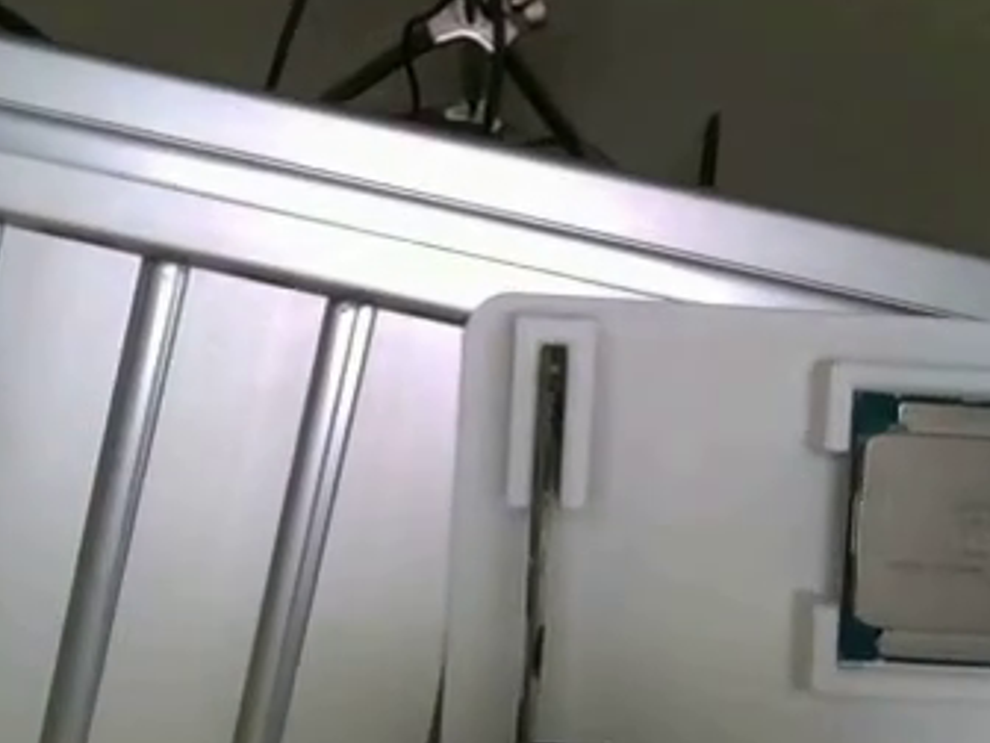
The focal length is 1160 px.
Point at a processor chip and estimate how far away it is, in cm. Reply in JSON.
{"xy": [964, 485], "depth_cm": 22.1}
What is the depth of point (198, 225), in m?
0.239
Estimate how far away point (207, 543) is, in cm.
24.0
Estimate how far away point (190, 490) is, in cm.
24.0
